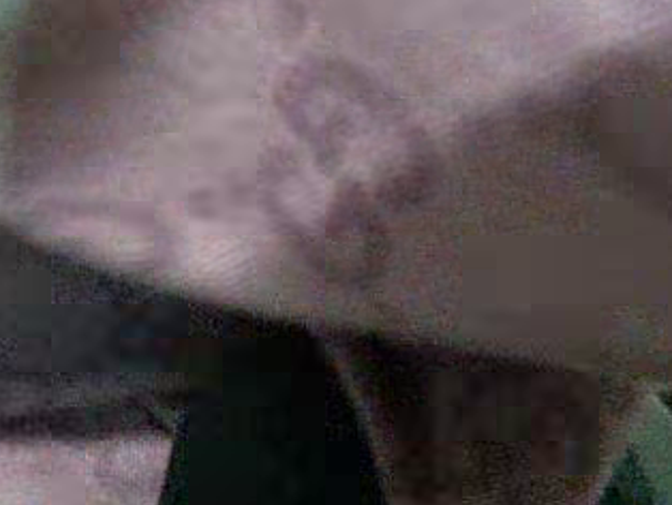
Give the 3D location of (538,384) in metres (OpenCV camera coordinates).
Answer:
(0.014, 0.009, 0.064)

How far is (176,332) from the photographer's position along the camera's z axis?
0.082 meters

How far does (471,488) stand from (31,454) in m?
0.050

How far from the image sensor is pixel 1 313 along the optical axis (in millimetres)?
85

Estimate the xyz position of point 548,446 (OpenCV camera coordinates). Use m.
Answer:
(0.015, 0.014, 0.063)

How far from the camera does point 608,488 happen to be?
2.50 inches

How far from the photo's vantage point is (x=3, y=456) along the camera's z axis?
92mm

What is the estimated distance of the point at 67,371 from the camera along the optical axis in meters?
0.086

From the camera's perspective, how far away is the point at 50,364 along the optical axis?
8.7cm

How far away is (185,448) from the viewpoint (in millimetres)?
62

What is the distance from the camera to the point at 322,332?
6.5cm

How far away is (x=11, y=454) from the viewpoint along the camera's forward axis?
0.301 ft

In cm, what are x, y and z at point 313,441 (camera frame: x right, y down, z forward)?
(-0.2, 1.3, 6.1)
